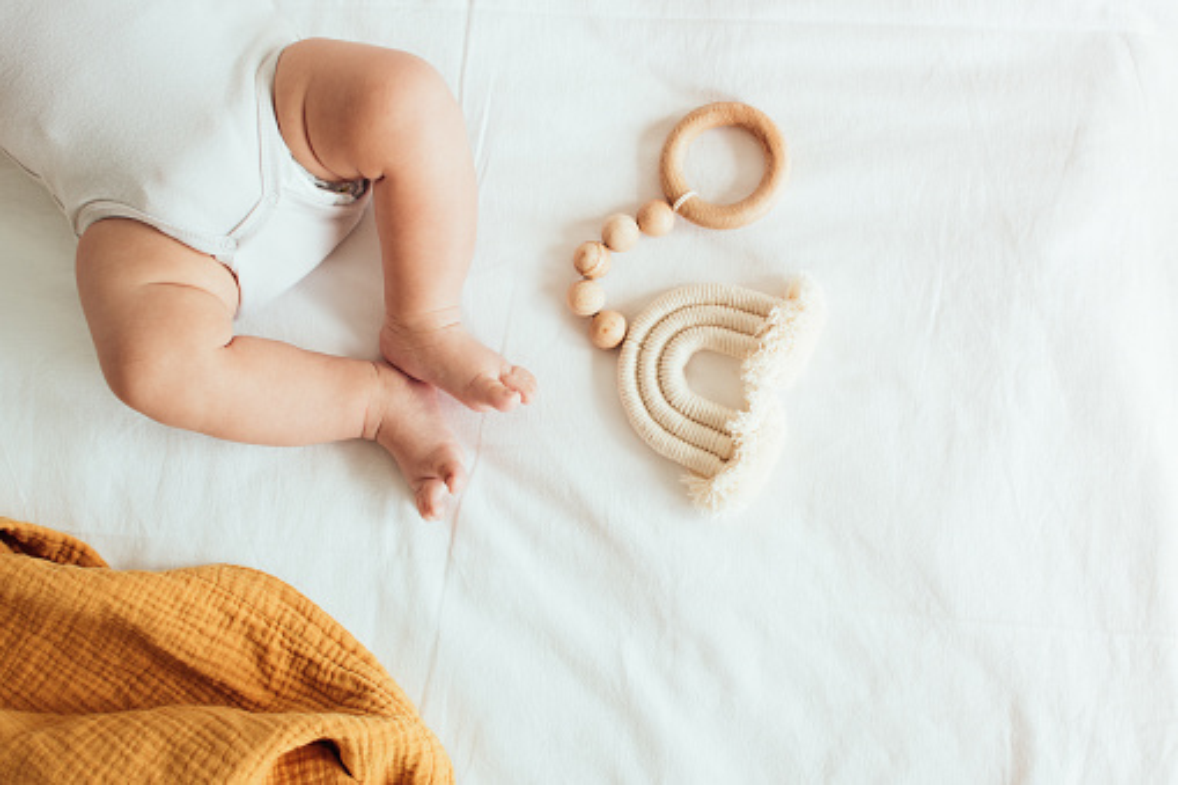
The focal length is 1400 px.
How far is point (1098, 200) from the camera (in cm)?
80.5
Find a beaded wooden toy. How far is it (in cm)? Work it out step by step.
Position in the image: (702, 325)
Endpoints: (693, 112), (716, 510)
Apparent size = sqrt((716 - 693)^2 + (510 - 112)^2) = 399 px
Physical size ≈ 22.5 cm
Distance = focal length * physical size / apparent size = 1400 * 22.5 / 399 = 78.9 cm
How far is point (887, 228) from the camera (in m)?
0.81
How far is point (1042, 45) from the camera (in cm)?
82.8
